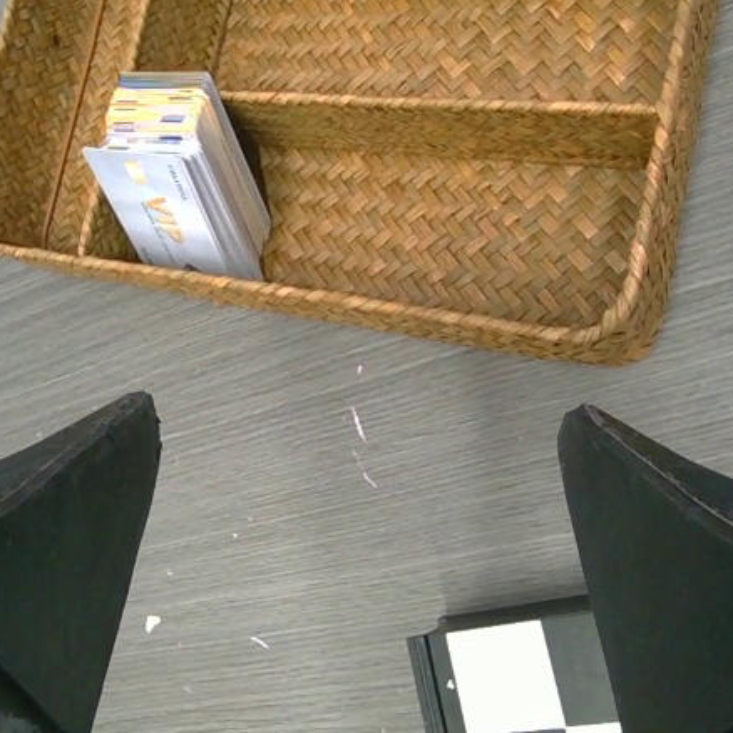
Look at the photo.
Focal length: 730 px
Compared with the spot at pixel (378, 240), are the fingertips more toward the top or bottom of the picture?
Bottom.
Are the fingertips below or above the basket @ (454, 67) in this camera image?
Below.
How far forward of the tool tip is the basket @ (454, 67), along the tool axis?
Approximately 0.230 metres.
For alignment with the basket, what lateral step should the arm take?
Right: 0.041 metres.
